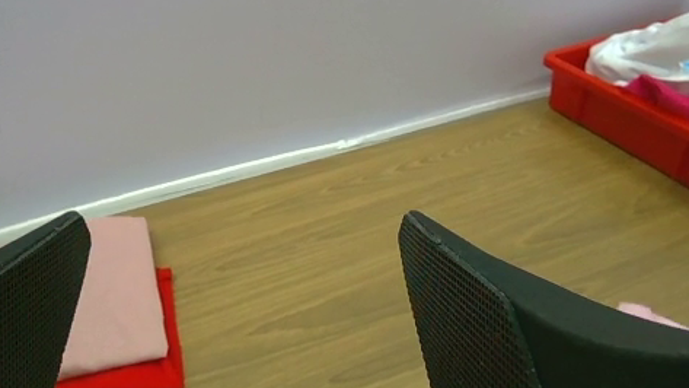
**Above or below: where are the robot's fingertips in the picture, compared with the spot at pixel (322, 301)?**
Above

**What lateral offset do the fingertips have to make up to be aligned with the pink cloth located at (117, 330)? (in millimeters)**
left by 121

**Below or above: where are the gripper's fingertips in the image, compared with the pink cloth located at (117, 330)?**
Above

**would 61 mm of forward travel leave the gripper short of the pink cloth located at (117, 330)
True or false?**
True

